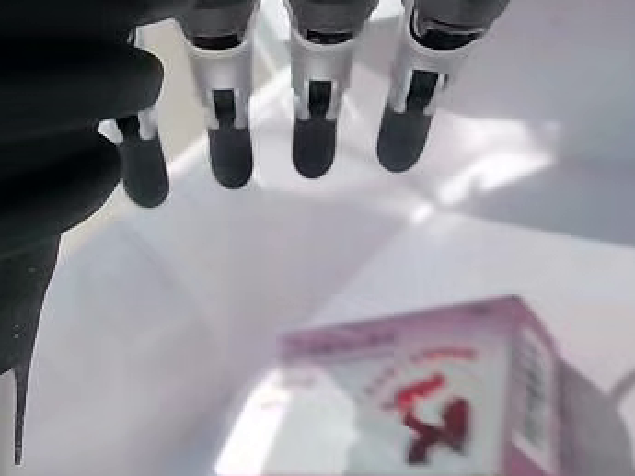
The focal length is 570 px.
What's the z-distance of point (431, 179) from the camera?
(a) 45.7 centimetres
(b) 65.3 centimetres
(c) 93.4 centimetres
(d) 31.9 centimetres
d
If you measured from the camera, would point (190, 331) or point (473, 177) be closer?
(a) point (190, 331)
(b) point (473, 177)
a
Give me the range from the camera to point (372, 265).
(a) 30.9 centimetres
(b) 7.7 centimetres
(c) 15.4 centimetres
a
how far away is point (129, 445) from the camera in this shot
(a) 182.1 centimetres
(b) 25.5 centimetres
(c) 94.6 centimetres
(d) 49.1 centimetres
b
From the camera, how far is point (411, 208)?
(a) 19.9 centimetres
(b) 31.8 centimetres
b
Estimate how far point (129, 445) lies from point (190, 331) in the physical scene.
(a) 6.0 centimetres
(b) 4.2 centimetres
a
